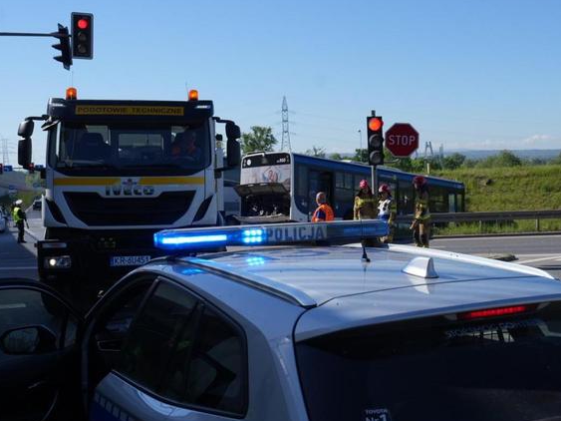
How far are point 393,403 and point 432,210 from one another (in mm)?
33649

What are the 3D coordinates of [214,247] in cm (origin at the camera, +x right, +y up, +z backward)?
(-32, -18, -375)

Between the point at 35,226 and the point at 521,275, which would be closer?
the point at 521,275

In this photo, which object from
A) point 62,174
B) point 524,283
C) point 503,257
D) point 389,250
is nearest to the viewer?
point 524,283

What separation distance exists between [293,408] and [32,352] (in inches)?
85.7

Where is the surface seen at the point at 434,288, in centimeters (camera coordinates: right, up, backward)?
(54, -27, -266)

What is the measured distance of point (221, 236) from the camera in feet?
12.2

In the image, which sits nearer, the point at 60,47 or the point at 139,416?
the point at 139,416

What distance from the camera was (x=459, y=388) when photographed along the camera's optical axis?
242cm

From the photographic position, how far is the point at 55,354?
4.07 m

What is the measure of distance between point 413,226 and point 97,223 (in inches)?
283

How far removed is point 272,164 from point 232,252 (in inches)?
954

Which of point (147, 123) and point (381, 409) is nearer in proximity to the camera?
point (381, 409)

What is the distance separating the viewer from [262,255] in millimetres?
3635

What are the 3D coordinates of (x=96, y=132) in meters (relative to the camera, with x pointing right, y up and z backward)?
(-2.64, 1.12, -10.90)

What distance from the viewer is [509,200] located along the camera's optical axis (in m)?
53.9

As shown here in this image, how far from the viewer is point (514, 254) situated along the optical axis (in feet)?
63.4

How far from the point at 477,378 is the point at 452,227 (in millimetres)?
29587

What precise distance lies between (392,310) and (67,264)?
850 cm

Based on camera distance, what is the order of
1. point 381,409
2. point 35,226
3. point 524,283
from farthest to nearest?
point 35,226 → point 524,283 → point 381,409

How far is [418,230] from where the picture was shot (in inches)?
622

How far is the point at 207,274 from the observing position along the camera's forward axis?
310 cm

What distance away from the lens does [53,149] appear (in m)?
10.8
